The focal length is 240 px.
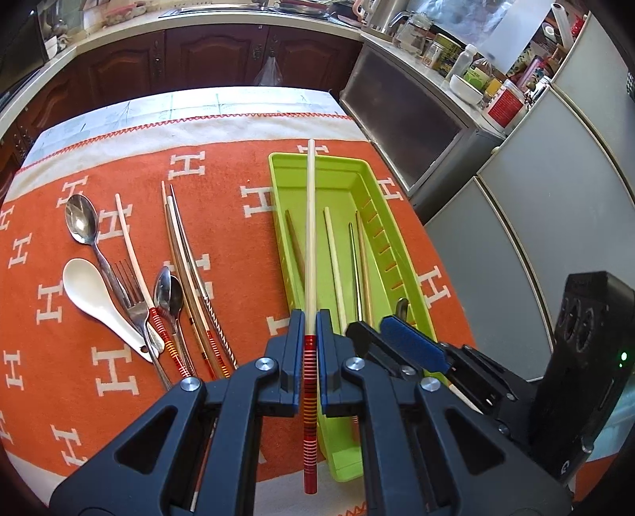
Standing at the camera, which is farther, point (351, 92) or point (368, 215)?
point (351, 92)

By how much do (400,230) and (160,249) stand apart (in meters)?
0.279

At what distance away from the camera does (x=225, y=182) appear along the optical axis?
0.861ft

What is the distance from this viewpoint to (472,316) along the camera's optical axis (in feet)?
1.802

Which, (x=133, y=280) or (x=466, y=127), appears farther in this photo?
(x=466, y=127)

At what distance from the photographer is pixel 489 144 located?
0.479 metres

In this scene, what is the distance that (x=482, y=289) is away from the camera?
0.520 meters

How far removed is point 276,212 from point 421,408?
0.193 m

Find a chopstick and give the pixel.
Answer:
(310,238)

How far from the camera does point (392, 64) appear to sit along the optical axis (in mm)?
620

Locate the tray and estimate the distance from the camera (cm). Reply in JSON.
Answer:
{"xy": [381, 206], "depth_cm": 25.3}

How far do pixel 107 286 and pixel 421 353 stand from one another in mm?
271

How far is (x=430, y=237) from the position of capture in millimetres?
680

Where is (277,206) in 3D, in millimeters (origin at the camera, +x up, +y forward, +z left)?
(37, 207, 29)

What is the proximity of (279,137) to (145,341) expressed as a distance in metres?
0.305

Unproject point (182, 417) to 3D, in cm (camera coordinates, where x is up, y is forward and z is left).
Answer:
(-4.8, 5.0, 3.7)

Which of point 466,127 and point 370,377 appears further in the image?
point 466,127

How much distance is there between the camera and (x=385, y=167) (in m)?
0.363

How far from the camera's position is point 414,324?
0.677 ft
